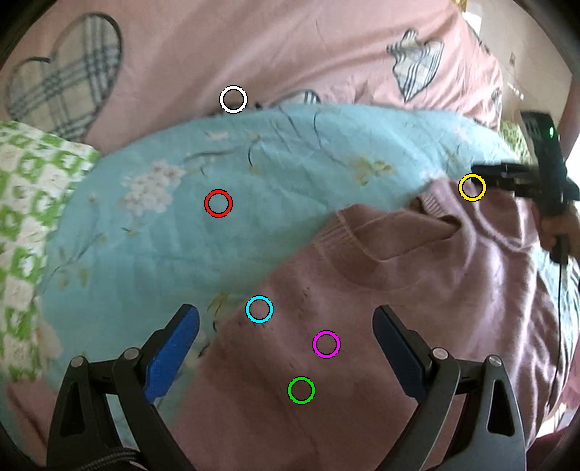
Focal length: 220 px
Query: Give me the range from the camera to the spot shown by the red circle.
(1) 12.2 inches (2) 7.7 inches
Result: 2
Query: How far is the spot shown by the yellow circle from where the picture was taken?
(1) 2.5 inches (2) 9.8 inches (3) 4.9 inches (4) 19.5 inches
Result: 2
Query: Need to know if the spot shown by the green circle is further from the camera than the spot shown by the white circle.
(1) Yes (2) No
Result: 2
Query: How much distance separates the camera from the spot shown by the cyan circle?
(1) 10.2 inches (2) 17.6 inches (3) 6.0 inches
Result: 3
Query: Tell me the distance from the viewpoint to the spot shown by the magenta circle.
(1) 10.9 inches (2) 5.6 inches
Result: 2
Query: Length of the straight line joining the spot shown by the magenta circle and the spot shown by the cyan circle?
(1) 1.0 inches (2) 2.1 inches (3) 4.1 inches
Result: 2
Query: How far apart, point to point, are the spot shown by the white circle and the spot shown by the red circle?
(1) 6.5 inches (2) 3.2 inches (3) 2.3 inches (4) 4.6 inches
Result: 1
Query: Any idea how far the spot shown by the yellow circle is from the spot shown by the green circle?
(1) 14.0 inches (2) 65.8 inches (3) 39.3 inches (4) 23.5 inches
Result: 1
